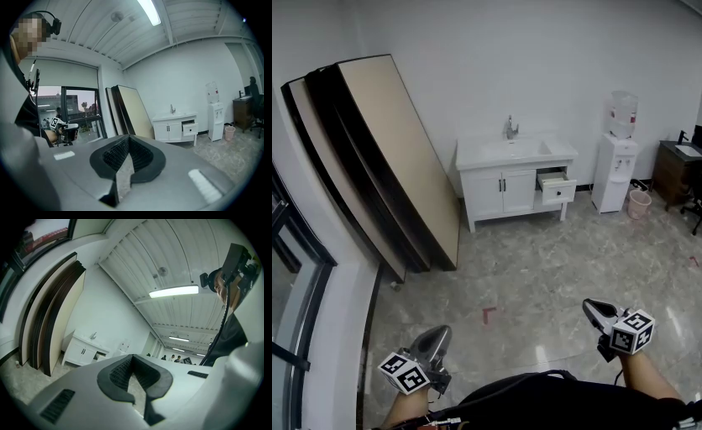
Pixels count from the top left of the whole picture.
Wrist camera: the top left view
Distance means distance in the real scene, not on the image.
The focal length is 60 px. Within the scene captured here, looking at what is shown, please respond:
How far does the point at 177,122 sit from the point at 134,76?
2.06m

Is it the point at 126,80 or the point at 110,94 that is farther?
the point at 126,80

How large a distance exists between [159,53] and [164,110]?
1905 millimetres

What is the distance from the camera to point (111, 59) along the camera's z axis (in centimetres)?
188.3

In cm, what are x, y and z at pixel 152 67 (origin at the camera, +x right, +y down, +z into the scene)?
(76.2, -127.7, 183.6)

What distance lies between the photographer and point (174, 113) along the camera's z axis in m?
1.54

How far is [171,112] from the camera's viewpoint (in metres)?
1.61

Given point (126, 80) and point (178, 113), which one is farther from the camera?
point (126, 80)

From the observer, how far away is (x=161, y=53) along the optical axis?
1.59 m

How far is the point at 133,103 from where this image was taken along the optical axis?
67.48 inches

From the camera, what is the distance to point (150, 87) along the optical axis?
6.430 feet

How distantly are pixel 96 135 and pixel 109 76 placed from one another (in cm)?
183.9

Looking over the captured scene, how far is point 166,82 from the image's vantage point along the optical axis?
1658 mm

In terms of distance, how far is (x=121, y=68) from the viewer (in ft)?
7.68

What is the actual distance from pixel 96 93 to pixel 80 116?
77.8 centimetres

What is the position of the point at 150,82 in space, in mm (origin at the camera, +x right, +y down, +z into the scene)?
(670, -740, 1945)
